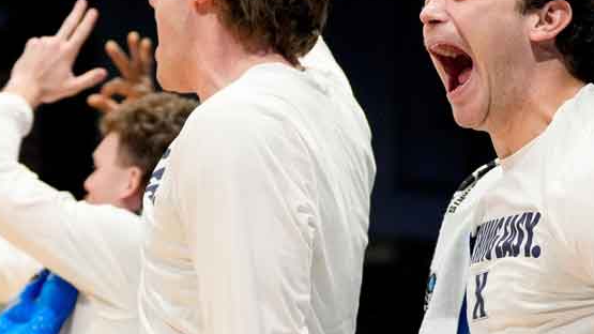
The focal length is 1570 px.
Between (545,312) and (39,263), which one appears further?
(39,263)

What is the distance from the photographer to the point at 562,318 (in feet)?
6.28

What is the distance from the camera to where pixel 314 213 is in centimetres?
215

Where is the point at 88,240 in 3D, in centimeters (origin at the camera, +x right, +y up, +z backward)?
(-38, -13, -286)

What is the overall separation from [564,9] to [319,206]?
1.42 feet

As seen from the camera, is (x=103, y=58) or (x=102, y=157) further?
(x=103, y=58)

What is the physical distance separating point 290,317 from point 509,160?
0.35 metres

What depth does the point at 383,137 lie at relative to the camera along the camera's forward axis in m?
7.60

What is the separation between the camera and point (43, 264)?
9.87ft

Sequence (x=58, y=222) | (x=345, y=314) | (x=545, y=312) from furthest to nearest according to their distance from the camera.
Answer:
(x=58, y=222), (x=345, y=314), (x=545, y=312)

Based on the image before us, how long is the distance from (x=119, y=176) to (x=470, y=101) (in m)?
1.18

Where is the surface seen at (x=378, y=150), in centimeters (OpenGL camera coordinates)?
(39, 8, -761)

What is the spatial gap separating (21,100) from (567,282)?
1.59 m

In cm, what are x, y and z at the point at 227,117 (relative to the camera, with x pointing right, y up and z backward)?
(-9, 7, -213)

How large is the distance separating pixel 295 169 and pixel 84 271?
821mm

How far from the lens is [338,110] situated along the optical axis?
2.38m

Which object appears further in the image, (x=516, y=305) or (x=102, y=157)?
(x=102, y=157)

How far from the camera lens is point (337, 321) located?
7.39 feet

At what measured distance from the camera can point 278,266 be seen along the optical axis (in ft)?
6.77

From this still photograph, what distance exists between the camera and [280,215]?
2.09m

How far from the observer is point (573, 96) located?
2.09m

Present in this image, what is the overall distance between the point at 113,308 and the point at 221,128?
848 millimetres

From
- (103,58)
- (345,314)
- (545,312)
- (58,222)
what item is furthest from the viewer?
(103,58)
